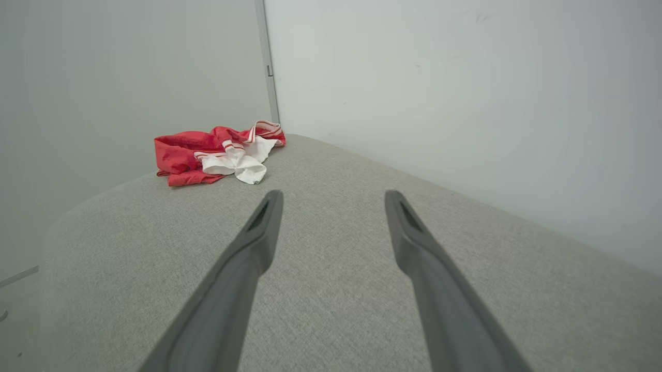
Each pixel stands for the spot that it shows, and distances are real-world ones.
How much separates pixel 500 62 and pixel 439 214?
1.004 ft

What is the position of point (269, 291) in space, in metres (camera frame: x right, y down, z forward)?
(-0.059, 0.106, 0.244)

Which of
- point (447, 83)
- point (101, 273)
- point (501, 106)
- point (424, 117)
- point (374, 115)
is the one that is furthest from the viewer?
point (374, 115)

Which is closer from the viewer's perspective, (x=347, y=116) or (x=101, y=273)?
(x=101, y=273)

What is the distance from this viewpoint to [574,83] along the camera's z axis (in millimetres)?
374

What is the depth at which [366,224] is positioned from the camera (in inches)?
12.79

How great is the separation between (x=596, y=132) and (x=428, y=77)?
298 mm

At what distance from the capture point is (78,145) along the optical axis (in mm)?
611

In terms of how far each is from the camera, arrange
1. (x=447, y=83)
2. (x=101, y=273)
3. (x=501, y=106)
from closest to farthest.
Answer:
(x=101, y=273) → (x=501, y=106) → (x=447, y=83)

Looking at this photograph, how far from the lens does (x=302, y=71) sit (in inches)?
31.20

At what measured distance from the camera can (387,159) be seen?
68.1 cm

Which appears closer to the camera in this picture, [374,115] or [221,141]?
[221,141]

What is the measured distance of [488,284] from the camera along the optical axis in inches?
9.75

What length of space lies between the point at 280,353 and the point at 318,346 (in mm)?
31

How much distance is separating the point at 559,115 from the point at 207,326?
0.552m

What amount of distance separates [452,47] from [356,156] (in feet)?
0.915

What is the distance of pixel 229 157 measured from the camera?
43.3 cm

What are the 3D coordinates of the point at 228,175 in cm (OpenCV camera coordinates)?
(-17.7, -1.3, 44.1)

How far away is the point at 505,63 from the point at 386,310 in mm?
461

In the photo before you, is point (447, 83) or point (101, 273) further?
point (447, 83)

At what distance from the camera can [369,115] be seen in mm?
672

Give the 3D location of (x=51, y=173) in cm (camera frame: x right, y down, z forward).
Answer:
(-68.8, -2.2, 59.1)

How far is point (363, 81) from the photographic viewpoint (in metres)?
0.646
